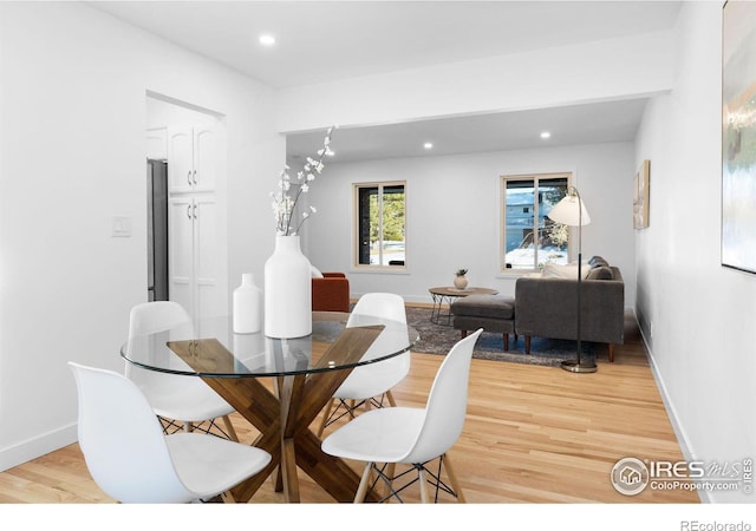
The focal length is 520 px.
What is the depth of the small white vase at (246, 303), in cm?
224.0
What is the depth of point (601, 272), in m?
4.703
